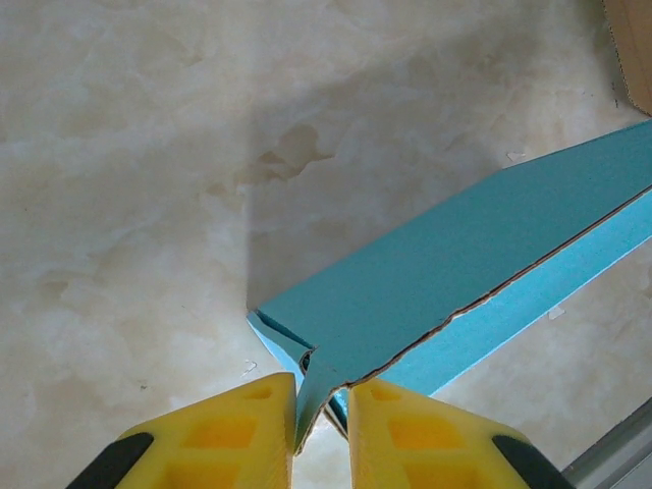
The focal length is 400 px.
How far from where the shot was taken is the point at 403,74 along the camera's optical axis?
266mm

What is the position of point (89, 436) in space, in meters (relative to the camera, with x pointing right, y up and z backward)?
(-0.117, -0.096, -0.202)

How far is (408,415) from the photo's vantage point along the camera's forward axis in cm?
7.1

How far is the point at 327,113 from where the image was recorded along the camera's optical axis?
9.80 inches

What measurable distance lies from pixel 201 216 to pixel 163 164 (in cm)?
3.5

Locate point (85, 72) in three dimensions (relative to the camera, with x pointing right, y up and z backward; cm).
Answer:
(-12.6, 9.4, -21.3)

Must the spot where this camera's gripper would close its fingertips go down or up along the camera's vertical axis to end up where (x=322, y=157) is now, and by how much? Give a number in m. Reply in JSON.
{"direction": "up", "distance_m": 0.090}

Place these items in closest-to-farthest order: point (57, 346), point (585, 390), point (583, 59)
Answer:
point (57, 346)
point (585, 390)
point (583, 59)

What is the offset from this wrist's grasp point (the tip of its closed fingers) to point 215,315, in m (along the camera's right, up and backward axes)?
(-0.058, -0.003, -0.129)

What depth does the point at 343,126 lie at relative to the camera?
251 mm

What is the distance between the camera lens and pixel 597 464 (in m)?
0.285

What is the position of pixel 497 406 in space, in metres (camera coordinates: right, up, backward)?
(0.120, -0.107, -0.268)

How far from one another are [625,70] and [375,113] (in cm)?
20.0

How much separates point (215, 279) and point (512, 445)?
186mm

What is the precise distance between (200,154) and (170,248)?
5.5cm

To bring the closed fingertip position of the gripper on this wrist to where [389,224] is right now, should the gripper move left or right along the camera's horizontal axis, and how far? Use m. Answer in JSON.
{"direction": "right", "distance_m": 0.044}

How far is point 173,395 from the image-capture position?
21.4 centimetres

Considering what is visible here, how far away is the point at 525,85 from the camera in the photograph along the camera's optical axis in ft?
0.962

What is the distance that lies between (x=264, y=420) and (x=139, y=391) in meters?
0.171

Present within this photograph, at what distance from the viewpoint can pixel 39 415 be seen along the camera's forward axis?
197mm

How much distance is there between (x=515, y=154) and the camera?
0.286 meters

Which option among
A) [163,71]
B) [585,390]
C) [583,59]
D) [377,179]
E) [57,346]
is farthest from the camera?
[583,59]

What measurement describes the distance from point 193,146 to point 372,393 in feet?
0.617

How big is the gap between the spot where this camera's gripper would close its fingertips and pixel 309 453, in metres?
0.162

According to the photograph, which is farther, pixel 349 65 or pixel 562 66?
pixel 562 66

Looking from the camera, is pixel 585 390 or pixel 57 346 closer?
pixel 57 346

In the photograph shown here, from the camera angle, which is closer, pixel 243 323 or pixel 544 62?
pixel 243 323
